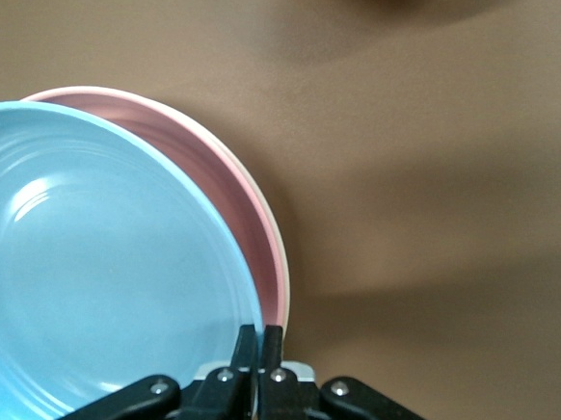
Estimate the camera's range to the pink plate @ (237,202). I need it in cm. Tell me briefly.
The depth is 18.0 cm.
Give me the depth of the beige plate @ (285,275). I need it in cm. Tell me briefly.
It's roughly 17.8 cm from the lens.
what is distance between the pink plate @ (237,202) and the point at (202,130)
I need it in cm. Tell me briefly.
Around 3.9 cm.
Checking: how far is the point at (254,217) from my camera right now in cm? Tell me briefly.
Its depth is about 17.6 cm.
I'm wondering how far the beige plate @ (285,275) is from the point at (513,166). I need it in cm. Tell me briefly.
That's roughly 11.9 cm.
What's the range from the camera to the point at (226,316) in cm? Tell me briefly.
Looks like 16.6 cm.
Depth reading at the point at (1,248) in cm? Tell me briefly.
Its depth is about 17.7 cm.
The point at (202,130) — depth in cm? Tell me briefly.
Depth: 18.1 cm.
